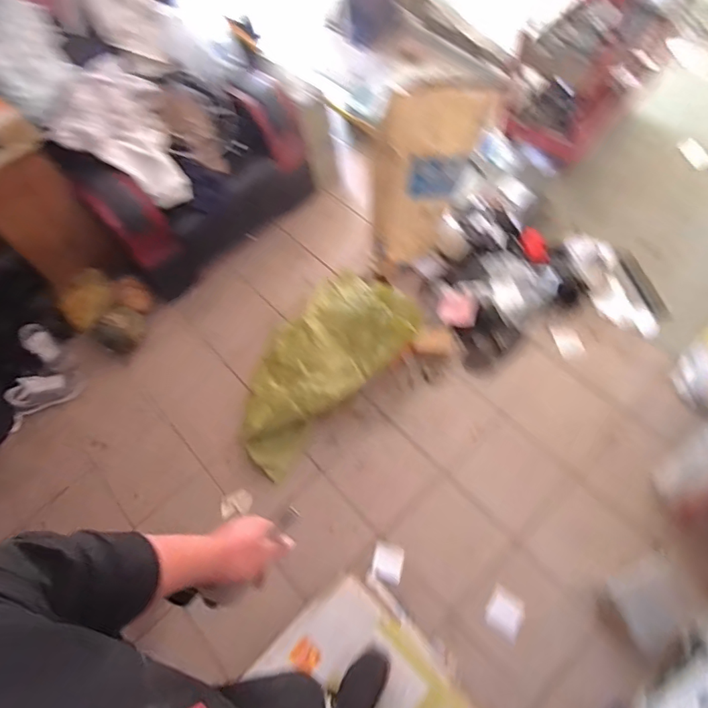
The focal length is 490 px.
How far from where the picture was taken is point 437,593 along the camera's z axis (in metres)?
1.547

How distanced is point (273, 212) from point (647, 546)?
6.148ft

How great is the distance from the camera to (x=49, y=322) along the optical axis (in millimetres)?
1982

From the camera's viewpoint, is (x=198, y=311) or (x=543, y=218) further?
(x=543, y=218)

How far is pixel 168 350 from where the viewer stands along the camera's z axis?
76.29 inches

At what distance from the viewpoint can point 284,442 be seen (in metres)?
1.700

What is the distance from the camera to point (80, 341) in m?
1.935

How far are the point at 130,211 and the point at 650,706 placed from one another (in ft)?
7.283

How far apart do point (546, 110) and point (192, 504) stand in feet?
7.114

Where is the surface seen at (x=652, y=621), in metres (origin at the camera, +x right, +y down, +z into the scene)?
(0.810, 0.726, 1.320)

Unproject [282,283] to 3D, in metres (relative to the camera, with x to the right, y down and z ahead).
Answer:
(-0.297, -0.295, 2.027)

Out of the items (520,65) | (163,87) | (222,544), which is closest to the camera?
(222,544)

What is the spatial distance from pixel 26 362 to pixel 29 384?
98 millimetres

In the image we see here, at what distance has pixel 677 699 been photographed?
1.141 metres

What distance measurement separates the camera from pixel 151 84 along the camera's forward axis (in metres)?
1.793

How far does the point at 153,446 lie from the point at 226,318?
57.8 centimetres

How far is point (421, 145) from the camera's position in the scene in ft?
5.728

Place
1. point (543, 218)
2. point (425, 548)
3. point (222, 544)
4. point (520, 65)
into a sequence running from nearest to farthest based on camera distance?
point (222, 544), point (425, 548), point (520, 65), point (543, 218)

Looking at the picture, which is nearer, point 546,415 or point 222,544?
point 222,544

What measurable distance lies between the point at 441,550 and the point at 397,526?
16.3 centimetres

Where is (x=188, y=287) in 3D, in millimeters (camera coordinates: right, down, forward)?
(-695, -277, 2040)

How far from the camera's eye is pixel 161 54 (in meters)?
1.915

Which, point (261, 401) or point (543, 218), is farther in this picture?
point (543, 218)
